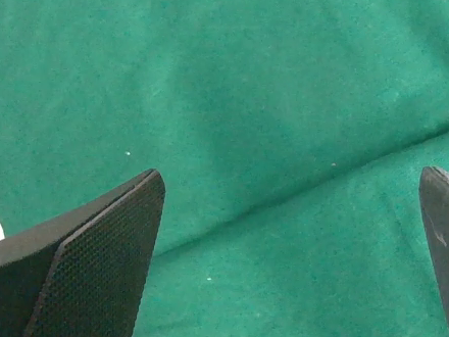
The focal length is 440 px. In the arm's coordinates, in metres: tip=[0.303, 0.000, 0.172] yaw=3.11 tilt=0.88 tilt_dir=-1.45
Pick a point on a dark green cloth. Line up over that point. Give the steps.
Dark green cloth: at (285, 39)
Going straight down, the gripper lands at: (332, 149)
Error right in the picture ≈ -0.031 m
Error up in the picture ≈ 0.074 m
Picture right, in the arm's axes = (cos(yaw), sin(yaw)) = (cos(3.11), sin(3.11)) = (-1.000, 0.032)
Picture up, in the arm's axes = (-sin(yaw), cos(yaw)) = (-0.032, -1.000)
Move = error right · picture right + error up · picture up = -0.031 · (-1.000, 0.032) + 0.074 · (-0.032, -1.000) = (0.029, -0.075) m
New position = tip + move = (0.303, 0.000) + (0.029, -0.075) = (0.332, -0.075) m
Length of the move = √(0.029² + (-0.075)²) = 0.080 m
Lined up to begin with (within 0.02 m)? 0.080 ≥ 0.02, so no
